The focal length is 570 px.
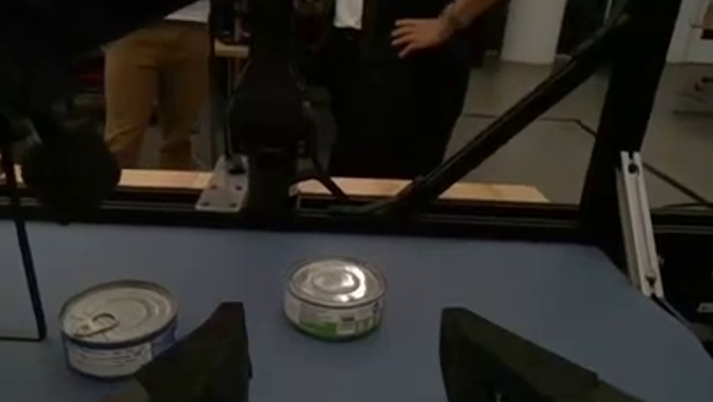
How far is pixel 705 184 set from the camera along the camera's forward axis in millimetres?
3315

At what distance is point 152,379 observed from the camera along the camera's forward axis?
0.231 ft

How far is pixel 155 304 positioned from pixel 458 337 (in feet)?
1.199

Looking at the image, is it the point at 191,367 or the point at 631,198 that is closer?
the point at 191,367

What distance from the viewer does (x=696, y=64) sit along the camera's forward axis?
4965mm

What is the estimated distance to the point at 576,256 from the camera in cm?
62.5

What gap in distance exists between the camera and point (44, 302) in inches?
18.08

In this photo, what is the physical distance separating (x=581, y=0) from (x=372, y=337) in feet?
15.602

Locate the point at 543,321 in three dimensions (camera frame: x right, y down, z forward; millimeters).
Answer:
(158, 104, 497)

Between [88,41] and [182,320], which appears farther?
[182,320]

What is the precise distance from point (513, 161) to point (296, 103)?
307.8 cm

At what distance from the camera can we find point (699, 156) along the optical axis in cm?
383.9

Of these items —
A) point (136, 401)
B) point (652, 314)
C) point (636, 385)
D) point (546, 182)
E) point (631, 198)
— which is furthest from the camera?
point (546, 182)

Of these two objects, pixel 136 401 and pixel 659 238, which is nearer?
pixel 136 401

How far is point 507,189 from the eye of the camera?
790 millimetres

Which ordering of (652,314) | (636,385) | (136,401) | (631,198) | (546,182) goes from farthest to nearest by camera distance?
(546,182), (631,198), (652,314), (636,385), (136,401)

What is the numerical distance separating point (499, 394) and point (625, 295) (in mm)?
527

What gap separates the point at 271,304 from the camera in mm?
487

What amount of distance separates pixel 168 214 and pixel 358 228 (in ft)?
0.699

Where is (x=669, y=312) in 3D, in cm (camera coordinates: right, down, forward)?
(27.9, 10.1, 53.0)

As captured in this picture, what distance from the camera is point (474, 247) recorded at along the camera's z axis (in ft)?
2.049

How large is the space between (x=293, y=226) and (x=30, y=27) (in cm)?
43.2

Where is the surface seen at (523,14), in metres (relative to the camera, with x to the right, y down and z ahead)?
(1.268, -1.417, 4.597)
